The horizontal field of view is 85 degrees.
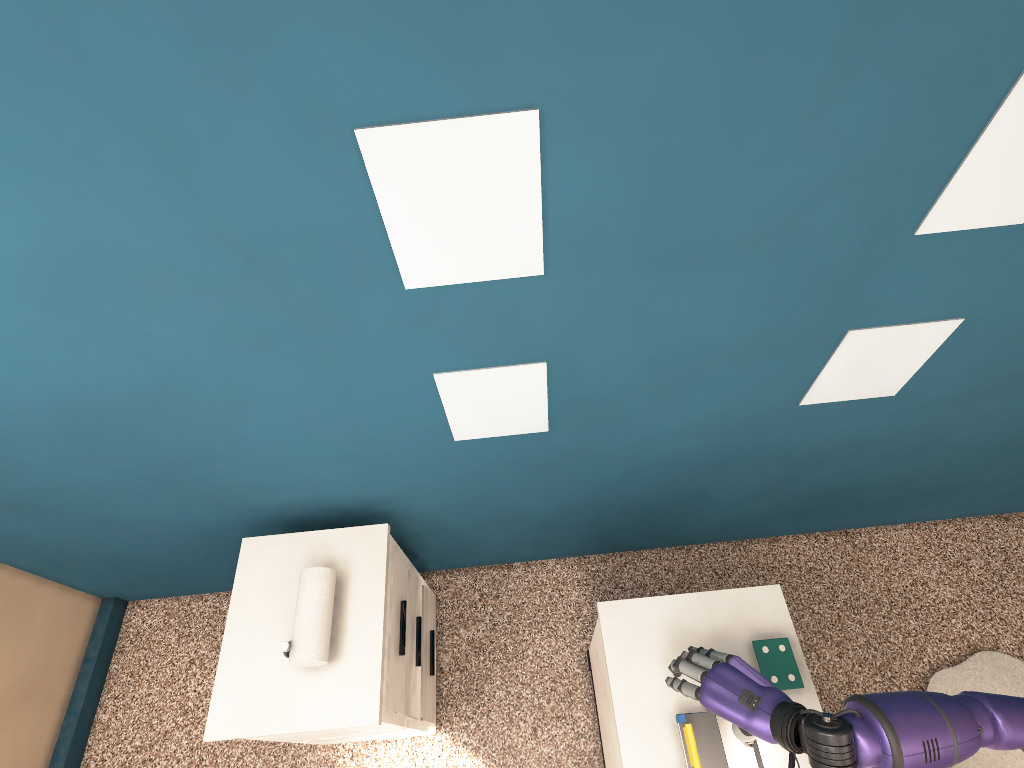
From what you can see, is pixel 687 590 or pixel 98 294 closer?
pixel 98 294

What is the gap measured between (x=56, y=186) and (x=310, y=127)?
1.304 ft

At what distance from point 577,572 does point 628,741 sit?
108.2cm

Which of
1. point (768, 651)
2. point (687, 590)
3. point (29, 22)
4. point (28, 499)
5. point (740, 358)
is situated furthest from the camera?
point (687, 590)

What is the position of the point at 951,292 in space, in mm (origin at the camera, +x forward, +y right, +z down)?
(1190, 934, -194)

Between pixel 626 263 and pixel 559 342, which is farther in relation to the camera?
pixel 559 342

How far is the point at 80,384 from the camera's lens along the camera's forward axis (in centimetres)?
121.4

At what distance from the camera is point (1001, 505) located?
7.891ft

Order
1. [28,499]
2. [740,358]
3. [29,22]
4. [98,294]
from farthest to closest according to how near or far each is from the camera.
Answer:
1. [28,499]
2. [740,358]
3. [98,294]
4. [29,22]

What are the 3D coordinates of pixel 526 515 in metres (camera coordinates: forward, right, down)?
(2.062, 0.053, 0.484)

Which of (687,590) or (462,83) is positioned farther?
(687,590)

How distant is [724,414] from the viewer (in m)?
1.551

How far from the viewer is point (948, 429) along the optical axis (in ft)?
5.717

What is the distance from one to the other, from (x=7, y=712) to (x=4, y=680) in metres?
0.115

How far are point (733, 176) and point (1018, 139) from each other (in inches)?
17.52

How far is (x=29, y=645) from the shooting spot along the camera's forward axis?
211.6 centimetres

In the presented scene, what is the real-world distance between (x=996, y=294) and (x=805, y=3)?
0.894 m

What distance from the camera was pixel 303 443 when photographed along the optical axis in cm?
149.9

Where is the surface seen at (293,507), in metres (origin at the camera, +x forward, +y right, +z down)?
(1.838, -0.717, 0.406)

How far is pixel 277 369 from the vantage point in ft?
4.020

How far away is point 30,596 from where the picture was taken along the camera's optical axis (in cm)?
214.2

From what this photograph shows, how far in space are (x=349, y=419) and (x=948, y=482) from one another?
86.79 inches

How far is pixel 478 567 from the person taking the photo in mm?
2530
